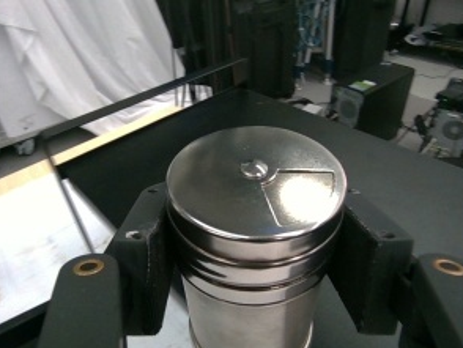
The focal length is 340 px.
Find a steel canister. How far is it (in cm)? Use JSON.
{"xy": [255, 178], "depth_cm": 7.9}
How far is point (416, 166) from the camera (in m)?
0.24
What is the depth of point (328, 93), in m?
2.24
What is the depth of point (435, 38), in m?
2.48
